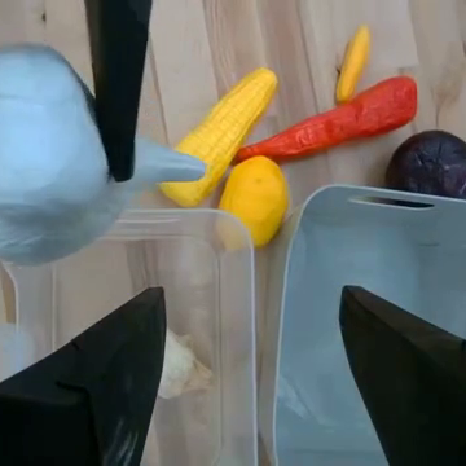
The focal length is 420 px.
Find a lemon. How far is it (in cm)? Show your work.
Pixel: (254, 201)
Endpoints: (233, 169), (281, 221)
Apparent size = √((281 − 233)² + (221 − 169)²) = 71 px
Physical size ≈ 4.9 cm
Depth = focal length × physical size ÷ apparent size = 420 × 4.9 ÷ 71 = 29.0 cm
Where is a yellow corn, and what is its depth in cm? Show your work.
Pixel: (219, 132)
Endpoints: (173, 202), (260, 67)
Apparent size = √((260 − 173)² + (202 − 67)²) = 161 px
Physical size ≈ 12.1 cm
Depth = focal length × physical size ÷ apparent size = 420 × 12.1 ÷ 161 = 31.6 cm
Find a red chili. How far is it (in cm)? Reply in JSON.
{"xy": [329, 122], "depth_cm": 30.8}
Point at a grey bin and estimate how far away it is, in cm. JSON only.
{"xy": [423, 272], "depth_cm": 32.9}
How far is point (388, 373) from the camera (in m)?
0.081
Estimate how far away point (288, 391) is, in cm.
31.4
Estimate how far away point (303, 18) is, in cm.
33.8
